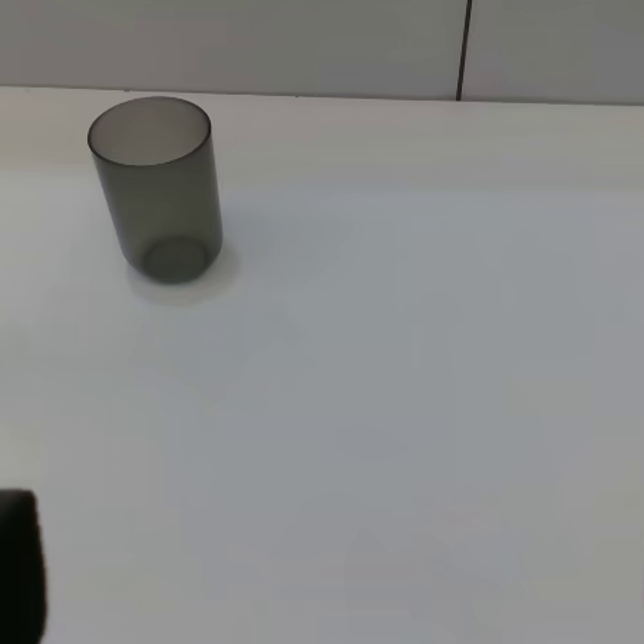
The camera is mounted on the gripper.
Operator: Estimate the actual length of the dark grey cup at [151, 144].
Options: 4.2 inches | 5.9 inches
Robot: 4.2 inches
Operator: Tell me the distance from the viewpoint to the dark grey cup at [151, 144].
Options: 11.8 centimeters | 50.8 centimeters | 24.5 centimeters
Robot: 50.8 centimeters
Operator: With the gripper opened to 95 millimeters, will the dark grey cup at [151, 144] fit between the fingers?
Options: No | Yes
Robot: Yes
